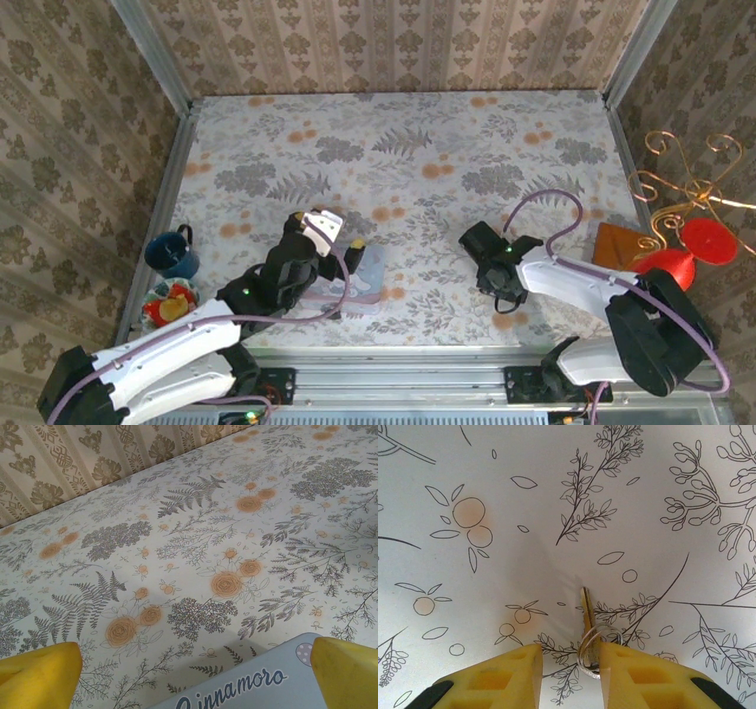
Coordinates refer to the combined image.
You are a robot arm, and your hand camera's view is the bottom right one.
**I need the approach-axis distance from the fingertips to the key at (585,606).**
That'd be 11 millimetres.

